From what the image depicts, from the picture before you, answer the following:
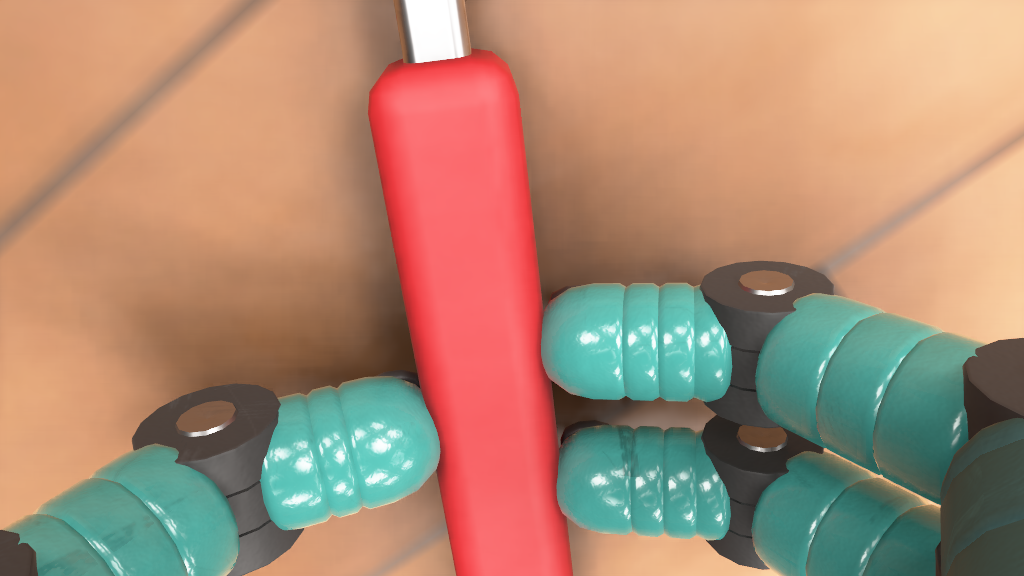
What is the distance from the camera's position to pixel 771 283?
0.319 ft

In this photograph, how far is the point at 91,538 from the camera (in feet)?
0.27

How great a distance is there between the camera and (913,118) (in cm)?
11.0

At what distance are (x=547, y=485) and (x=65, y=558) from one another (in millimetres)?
59

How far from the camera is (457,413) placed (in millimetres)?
104

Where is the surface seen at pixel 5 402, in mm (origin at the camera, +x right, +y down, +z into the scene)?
(-78, 18, 120)

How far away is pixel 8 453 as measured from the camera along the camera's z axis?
12.4 cm

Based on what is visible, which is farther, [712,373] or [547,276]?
[547,276]

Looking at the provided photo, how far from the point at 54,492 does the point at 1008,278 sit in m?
0.15

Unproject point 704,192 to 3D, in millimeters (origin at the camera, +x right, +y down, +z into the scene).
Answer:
(28, -14, 112)

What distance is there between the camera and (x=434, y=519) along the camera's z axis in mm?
133

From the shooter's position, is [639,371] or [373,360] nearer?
[639,371]

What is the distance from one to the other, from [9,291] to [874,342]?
4.53 inches

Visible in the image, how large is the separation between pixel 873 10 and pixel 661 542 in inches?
3.59

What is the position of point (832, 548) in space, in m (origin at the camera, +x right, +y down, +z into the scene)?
(0.038, 0.031, 0.092)

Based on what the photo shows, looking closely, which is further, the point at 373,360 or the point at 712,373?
the point at 373,360

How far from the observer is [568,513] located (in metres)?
0.11

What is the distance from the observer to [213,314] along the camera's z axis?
116 millimetres

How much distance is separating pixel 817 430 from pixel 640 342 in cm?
2.2

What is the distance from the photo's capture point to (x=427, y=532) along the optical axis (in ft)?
0.44
